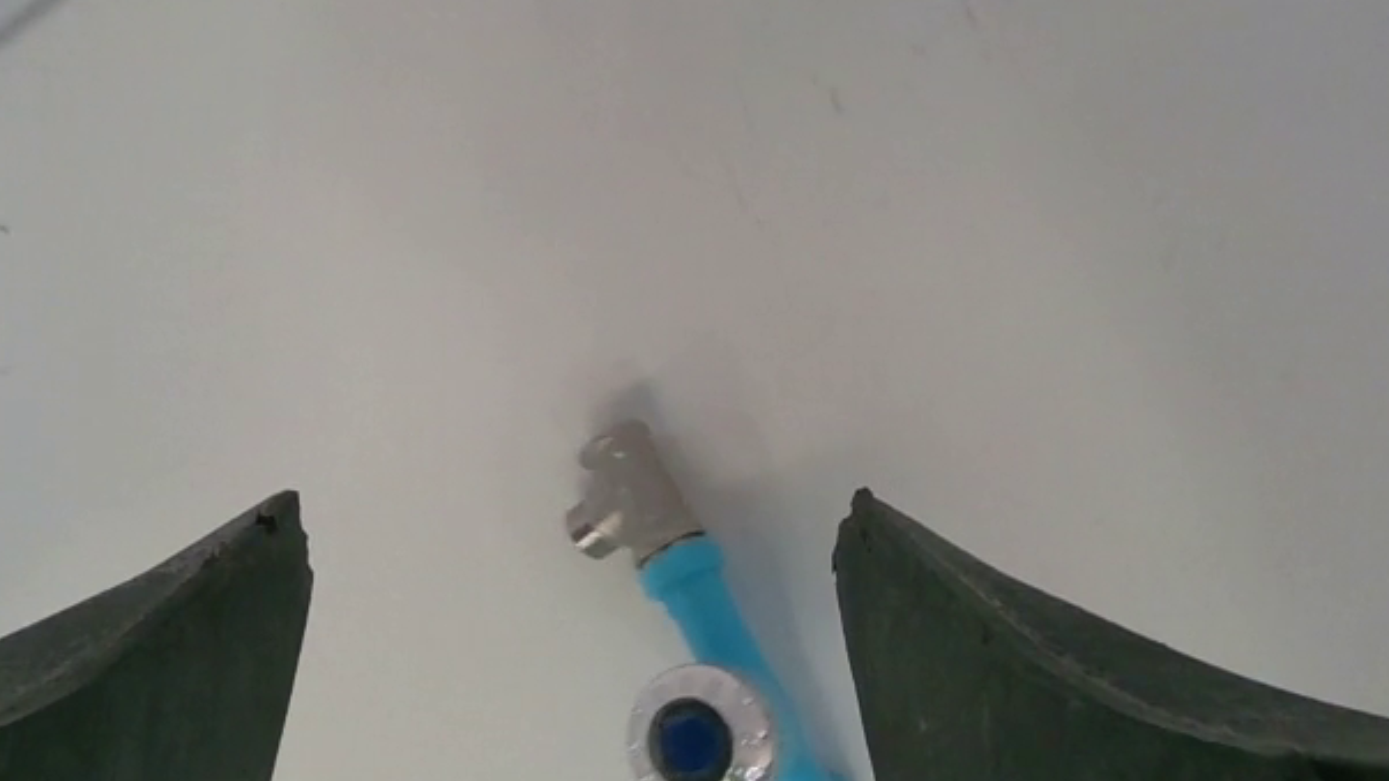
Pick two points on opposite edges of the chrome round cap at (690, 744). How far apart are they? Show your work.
Actual size ≈ 3.8 cm
Edges: (627, 744), (775, 744)
Size in pixels = 775 − 627 = 148 px
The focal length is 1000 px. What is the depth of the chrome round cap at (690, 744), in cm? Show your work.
Distance = focal length × actual size ÷ size in pixels = 1000 × 3.8 ÷ 148 = 25.7 cm
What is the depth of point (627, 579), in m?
0.34
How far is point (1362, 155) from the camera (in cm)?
27.1
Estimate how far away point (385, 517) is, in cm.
38.4
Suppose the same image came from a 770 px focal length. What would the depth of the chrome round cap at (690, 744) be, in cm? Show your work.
Distance = focal length × actual size ÷ size in pixels = 770 × 3.8 ÷ 148 = 19.8 cm
